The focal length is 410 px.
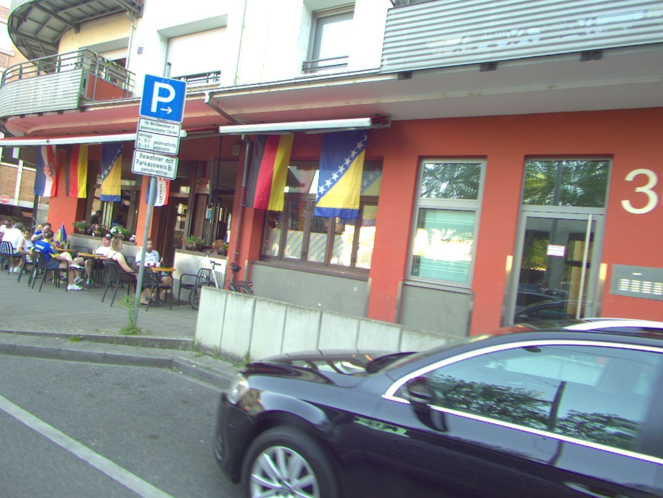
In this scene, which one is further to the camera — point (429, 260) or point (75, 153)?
point (75, 153)

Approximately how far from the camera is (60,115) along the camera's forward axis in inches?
395

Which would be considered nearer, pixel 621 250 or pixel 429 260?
pixel 621 250

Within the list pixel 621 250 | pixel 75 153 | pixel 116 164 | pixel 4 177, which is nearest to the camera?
pixel 621 250

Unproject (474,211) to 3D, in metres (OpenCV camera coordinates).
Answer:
(2.26, -0.57, 6.49)

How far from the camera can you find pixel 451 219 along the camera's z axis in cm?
674

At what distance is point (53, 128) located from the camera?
1115cm

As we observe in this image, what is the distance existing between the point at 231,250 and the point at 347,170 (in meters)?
3.08

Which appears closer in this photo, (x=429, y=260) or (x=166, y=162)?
(x=166, y=162)

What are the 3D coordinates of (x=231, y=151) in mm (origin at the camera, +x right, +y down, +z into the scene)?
(-2212, -2062, 9054)

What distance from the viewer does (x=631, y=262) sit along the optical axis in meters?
5.41

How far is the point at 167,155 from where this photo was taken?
19.4 feet

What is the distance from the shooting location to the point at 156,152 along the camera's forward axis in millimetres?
5859

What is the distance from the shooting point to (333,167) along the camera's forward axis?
24.4ft

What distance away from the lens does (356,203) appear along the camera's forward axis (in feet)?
23.6

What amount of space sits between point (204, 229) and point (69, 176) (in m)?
4.77

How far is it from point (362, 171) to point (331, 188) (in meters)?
0.66

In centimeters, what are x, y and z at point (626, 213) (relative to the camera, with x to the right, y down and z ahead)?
(390, -45, 546)

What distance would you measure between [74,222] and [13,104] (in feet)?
10.5

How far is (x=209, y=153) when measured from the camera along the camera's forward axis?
9.37m

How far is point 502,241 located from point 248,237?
485 cm

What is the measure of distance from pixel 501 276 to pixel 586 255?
111 centimetres

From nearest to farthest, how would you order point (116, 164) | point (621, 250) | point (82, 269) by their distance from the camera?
point (621, 250) → point (82, 269) → point (116, 164)
